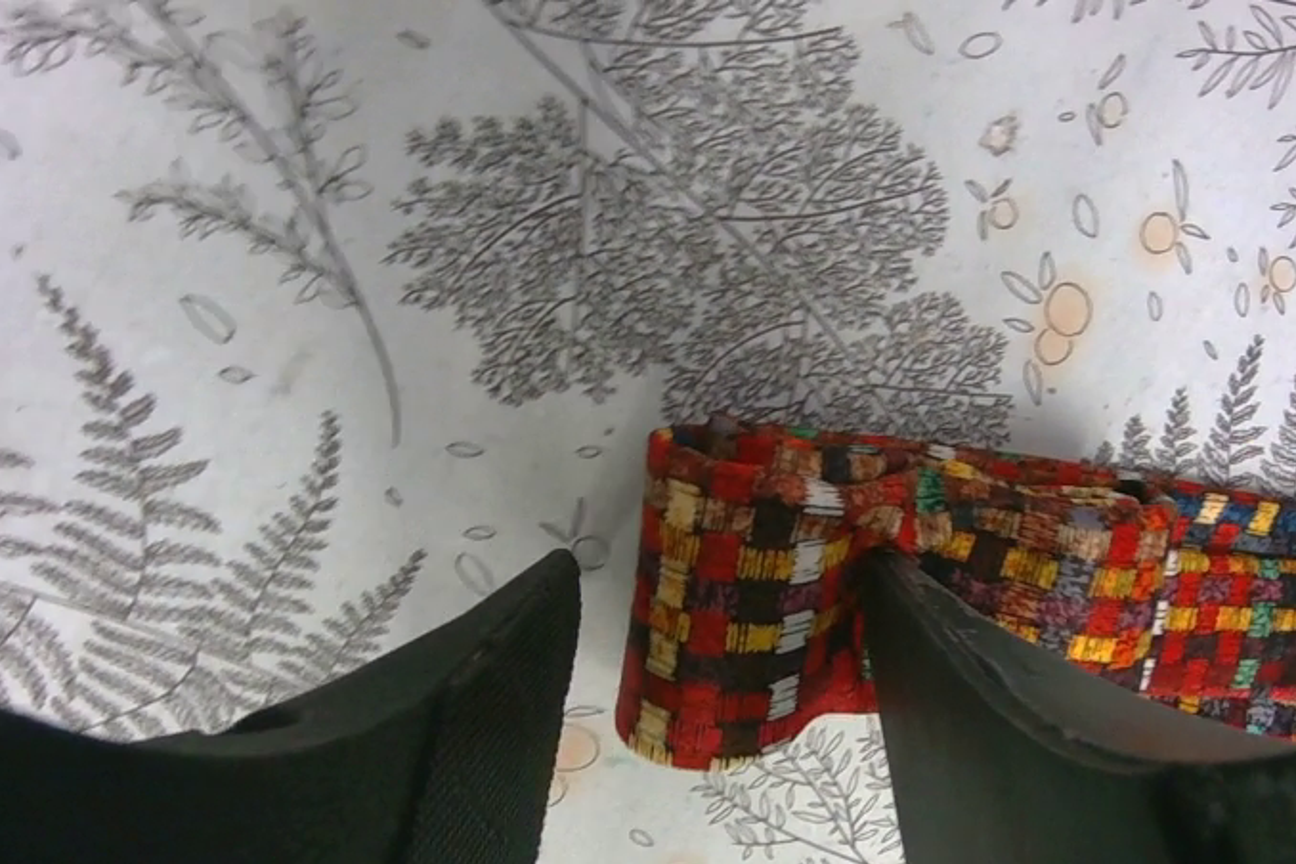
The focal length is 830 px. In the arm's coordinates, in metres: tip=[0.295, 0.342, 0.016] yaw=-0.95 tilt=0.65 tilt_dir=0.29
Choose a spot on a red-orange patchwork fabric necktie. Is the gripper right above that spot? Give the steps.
Red-orange patchwork fabric necktie: pixel (1289, 616)
Where the gripper would land: (722, 569)
Offset right in the image ≈ 0.133 m
Offset up in the image ≈ -0.027 m
Image right, in the arm's axes = (cos(yaw), sin(yaw)) = (cos(-0.95), sin(-0.95)) = (0.582, -0.813)
Image up, in the arm's axes = (-sin(yaw), cos(yaw)) = (0.813, 0.582)
Move = offset right × image right + offset up × image up = 0.133 × (0.582, -0.813) + (-0.027) × (0.813, 0.582) = (0.055, -0.124) m
Goal = tip + move = (0.295, 0.342) + (0.055, -0.124) = (0.350, 0.218) m
Distance to move = √(0.055² + (-0.124)²) = 0.136 m
Lined up (within 0.02 m)? 0.136 ≥ 0.02, so no
